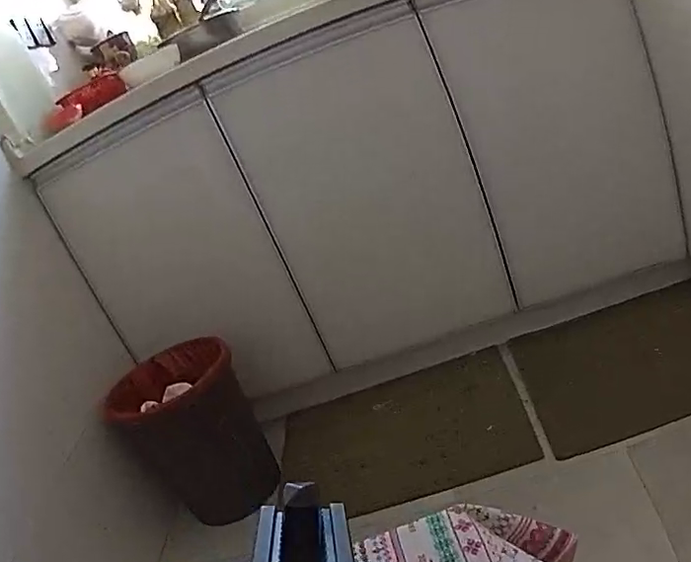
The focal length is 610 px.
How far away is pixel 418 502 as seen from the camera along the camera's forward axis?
978 mm

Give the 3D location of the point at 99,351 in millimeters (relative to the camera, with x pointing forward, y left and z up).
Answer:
(1159, 498, -132)

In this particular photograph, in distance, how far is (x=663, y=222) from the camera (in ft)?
3.755

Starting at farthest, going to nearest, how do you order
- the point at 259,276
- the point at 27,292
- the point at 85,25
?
the point at 85,25
the point at 259,276
the point at 27,292

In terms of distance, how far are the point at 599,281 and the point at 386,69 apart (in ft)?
2.000

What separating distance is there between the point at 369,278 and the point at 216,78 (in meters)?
0.482

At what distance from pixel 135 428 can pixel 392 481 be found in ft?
1.540

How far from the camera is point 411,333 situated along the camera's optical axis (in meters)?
1.262

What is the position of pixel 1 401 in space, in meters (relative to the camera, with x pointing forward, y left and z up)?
(0.827, 0.535, -0.173)

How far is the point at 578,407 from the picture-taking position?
1.029m

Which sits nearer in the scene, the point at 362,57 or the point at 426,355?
the point at 362,57

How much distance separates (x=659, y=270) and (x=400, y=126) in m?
0.635

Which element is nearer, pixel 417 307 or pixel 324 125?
pixel 324 125

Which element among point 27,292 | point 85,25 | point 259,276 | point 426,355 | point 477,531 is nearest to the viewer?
point 477,531

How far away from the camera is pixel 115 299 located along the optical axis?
1.221m

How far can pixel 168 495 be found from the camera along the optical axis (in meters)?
1.189

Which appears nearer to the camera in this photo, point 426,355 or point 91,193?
point 91,193

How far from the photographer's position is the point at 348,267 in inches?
47.05

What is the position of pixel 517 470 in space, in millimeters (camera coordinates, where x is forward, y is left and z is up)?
(954, -292, -308)

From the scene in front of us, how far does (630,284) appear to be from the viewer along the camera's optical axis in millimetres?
1217

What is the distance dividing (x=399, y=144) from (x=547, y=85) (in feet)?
0.985

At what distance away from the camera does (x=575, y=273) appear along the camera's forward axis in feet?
3.938

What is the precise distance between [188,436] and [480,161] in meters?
0.727
